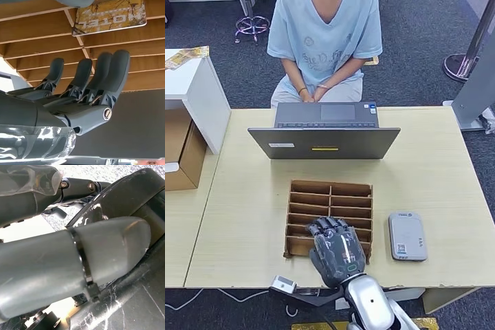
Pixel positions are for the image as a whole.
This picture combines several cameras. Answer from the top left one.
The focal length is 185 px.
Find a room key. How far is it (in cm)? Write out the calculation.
Position in the image: (111, 16)
Edges: (75, 20), (145, 9)
Size in the image = sqrt((145 - 75)**2 + (20 - 9)**2) = 71 px
Physical size ~ 5.1 cm
Distance = focal length * physical size / size in the image = 185 * 5.1 / 71 = 13.3 cm
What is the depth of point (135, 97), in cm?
33.2
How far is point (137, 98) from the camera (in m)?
0.330
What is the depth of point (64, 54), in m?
0.217
